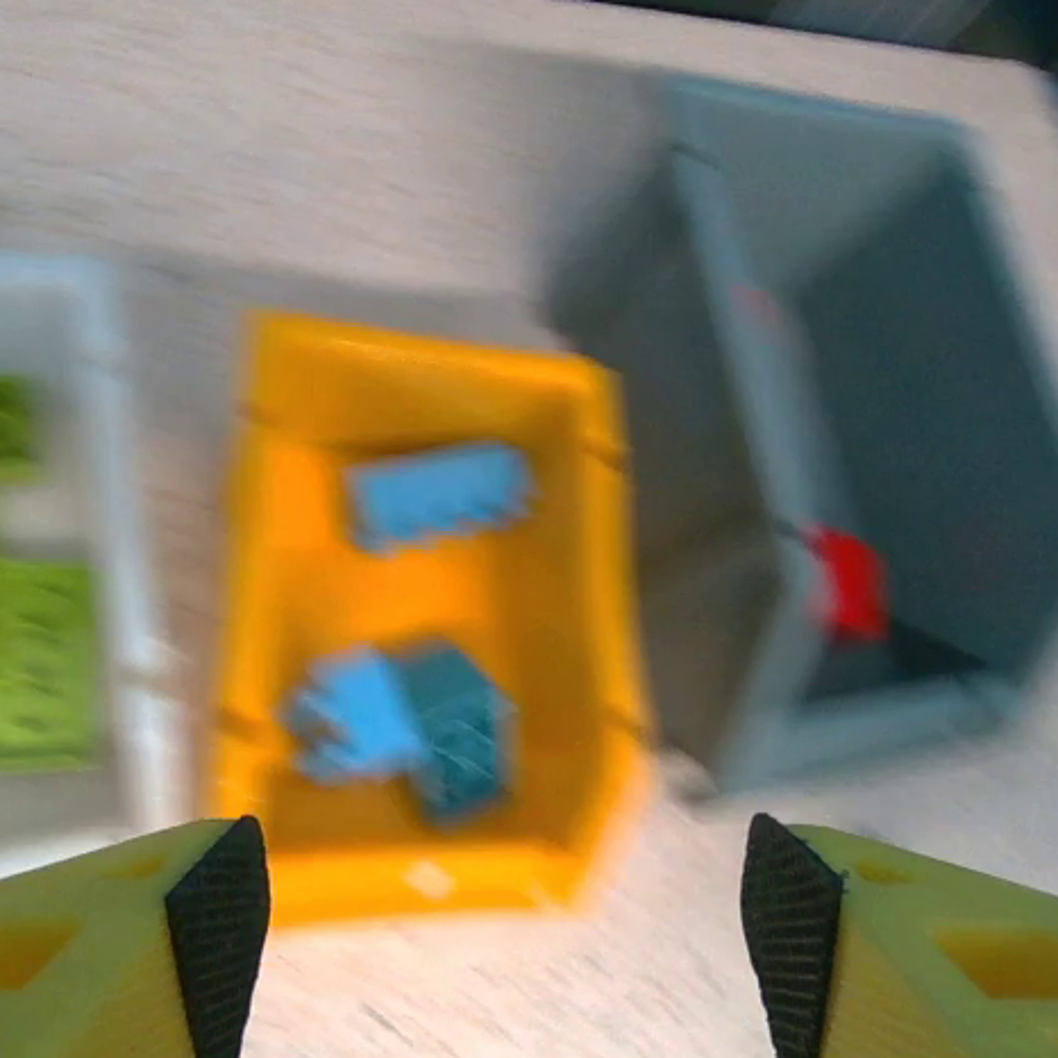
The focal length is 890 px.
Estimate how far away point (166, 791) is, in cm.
22.5
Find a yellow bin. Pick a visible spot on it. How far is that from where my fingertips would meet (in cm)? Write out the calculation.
Where the fingertips would meet: at (506, 868), depth ~ 9.3 cm
Yellow bin: at (532, 595), depth ~ 32.4 cm
Ahead = object depth - fingertip depth = 32.4 - 9.3 = 23.1 cm
Right of the fingertips ~ 1.2 cm
Down from the fingertips ~ -1.5 cm
Straight-line distance = sqrt(ahead**2 + right**2 + down**2) = sqrt(23.1**2 + 1.2**2 + (-1.5)**2) = 23.2 cm
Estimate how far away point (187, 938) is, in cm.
7.3
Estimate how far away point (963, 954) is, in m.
0.068
